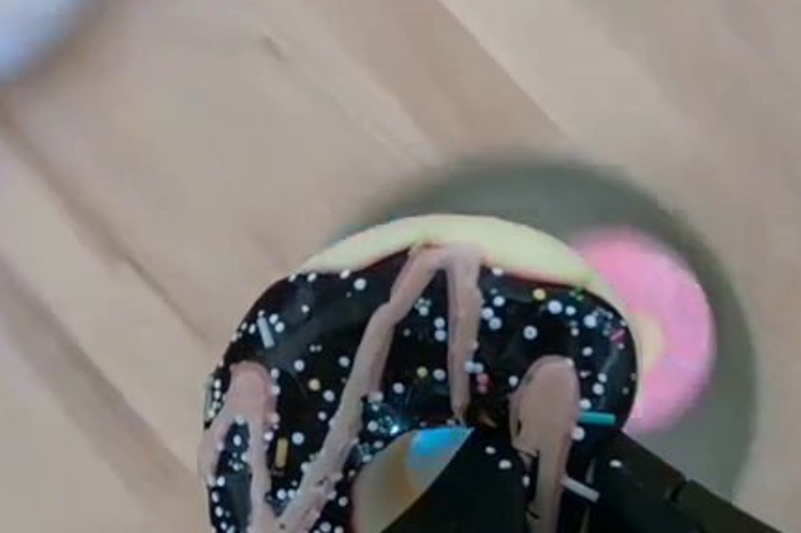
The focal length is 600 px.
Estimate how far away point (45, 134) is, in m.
0.289
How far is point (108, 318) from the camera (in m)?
0.283
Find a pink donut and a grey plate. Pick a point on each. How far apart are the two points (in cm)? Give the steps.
Pink donut: at (647, 273), depth ≈ 27.1 cm
Grey plate: at (556, 197), depth ≈ 28.1 cm
Gap in the image plane ≈ 5.4 cm
Depth gap = 28.1 - 27.1 = 1.0 cm
Total distance = sqrt(gap in the image plane^2 + depth gap^2) = sqrt(5.4^2 + 1.0^2) = 5.5 cm
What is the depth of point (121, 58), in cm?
28.9
